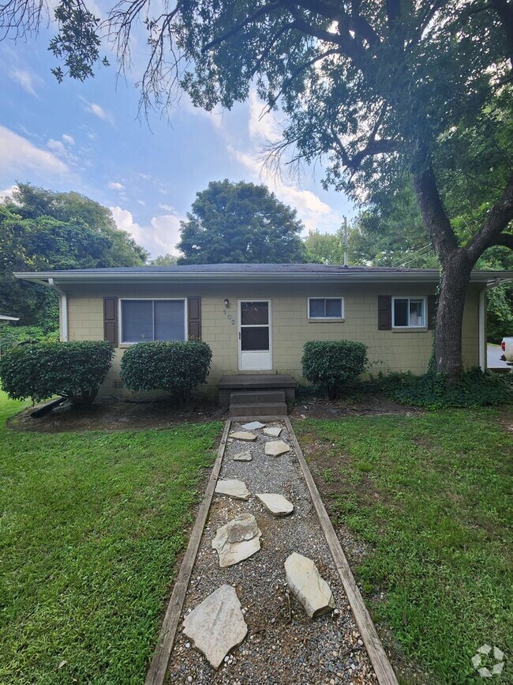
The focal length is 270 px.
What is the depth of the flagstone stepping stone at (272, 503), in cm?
235.9
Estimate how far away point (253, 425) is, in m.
4.336
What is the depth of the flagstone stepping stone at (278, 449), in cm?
350.2
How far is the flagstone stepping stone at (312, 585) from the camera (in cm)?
155.6
